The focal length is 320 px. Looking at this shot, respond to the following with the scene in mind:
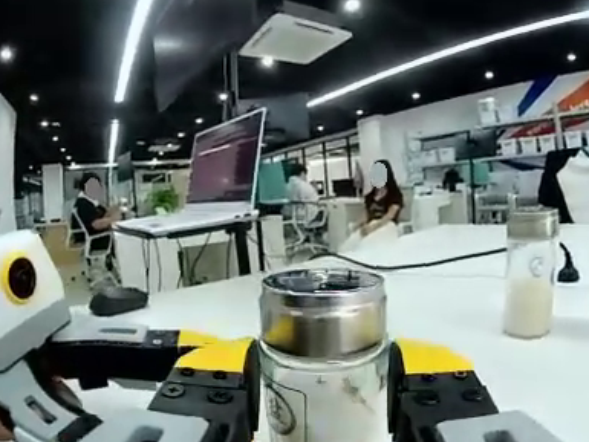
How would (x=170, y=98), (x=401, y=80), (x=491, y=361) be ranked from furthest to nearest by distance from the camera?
(x=401, y=80) > (x=170, y=98) > (x=491, y=361)

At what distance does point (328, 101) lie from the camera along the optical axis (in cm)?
519.4

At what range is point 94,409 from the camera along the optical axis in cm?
18.5

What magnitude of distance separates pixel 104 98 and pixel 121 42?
5.418 ft

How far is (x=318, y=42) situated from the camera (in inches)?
115.59

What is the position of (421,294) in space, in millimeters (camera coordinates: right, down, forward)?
(173, 104, 414)

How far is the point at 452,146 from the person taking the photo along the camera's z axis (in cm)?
481.9

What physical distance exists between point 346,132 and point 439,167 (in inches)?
70.09

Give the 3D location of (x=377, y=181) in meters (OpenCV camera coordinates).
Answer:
(0.718, -0.345, 2.742)

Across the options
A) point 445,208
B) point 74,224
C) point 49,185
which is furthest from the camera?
point 49,185

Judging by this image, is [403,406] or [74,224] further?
[74,224]

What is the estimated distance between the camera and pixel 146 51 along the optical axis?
323.2cm

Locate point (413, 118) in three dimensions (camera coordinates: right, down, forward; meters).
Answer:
(2.103, -1.812, 5.252)

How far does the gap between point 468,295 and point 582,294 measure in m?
0.16

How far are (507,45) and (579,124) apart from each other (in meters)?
1.56

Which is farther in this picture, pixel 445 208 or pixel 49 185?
pixel 49 185

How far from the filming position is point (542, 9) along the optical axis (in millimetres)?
2285

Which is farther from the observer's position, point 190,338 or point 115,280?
point 115,280

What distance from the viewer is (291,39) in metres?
2.84

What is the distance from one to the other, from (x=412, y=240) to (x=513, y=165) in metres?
4.45

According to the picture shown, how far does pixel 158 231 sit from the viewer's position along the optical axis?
540mm

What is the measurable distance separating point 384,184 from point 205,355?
108.31 inches

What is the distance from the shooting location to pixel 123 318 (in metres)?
0.39
